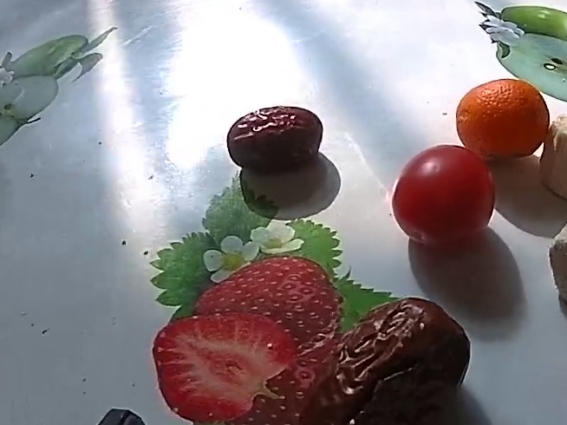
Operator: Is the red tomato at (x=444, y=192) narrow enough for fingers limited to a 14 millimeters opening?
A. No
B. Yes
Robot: A
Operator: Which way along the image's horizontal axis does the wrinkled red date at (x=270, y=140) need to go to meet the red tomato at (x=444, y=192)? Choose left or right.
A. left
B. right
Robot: B
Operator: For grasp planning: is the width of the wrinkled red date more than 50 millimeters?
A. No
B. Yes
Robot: A
